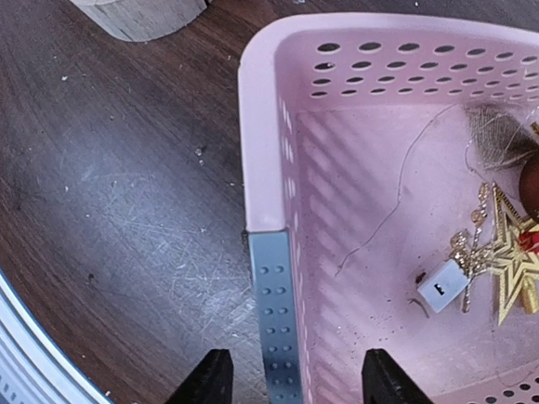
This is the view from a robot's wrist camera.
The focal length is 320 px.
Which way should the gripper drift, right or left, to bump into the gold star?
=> Right.
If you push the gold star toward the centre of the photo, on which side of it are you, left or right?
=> Right.
